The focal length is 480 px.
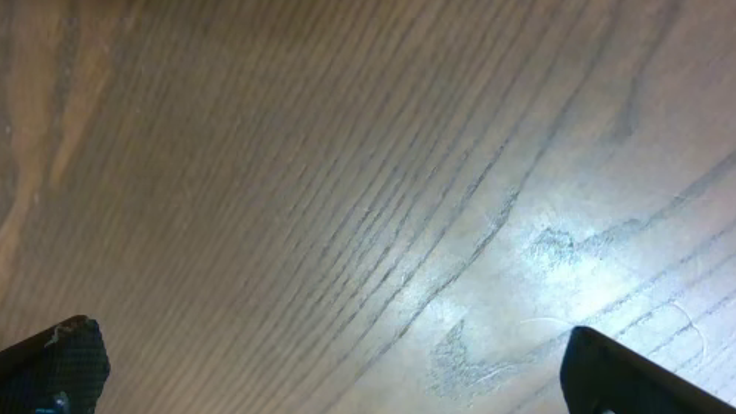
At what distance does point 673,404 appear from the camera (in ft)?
0.227

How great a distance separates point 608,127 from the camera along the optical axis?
0.615ft

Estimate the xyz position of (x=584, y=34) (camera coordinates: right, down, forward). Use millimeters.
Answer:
(77, -61, 174)

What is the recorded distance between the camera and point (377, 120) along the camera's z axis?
0.185 metres

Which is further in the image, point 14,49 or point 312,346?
point 312,346

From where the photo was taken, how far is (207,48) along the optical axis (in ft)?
0.569

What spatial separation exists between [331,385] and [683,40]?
0.664 feet

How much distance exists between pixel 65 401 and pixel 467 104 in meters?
0.155

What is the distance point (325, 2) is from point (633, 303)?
7.04 inches

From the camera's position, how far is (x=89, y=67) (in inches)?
6.91

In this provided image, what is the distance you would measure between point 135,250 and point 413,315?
12.7 cm

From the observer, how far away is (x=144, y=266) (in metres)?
0.209

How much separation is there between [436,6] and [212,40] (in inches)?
3.27

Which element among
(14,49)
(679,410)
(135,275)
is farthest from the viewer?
(135,275)

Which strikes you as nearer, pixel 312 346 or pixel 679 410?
pixel 679 410

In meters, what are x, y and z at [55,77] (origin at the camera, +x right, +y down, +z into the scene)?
(-0.124, -0.051, 0.177)

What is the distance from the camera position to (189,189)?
19.5 centimetres

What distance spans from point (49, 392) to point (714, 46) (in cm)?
22.0

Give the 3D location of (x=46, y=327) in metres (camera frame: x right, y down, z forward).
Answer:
(-0.156, 0.059, 0.221)

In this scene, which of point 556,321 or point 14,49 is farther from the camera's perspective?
point 556,321

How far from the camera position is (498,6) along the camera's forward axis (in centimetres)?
17.0

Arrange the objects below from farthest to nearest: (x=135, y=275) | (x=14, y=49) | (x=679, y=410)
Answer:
(x=135, y=275)
(x=14, y=49)
(x=679, y=410)

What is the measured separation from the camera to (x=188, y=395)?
23.7cm
